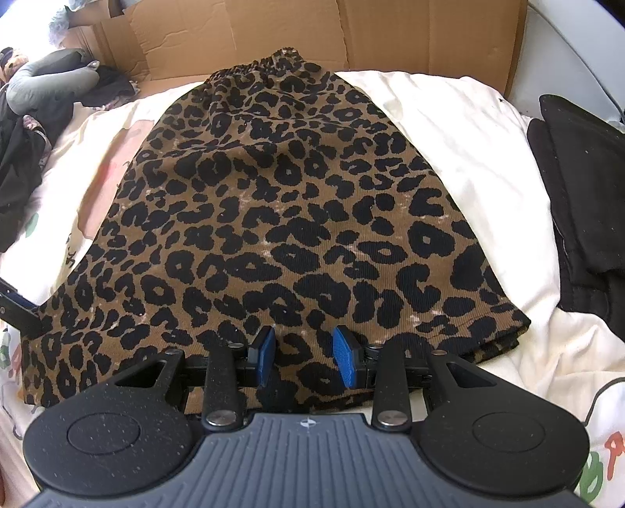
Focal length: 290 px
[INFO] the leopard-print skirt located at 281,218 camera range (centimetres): 19.2
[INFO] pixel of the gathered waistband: 274,62
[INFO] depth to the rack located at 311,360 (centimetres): No rack in view.
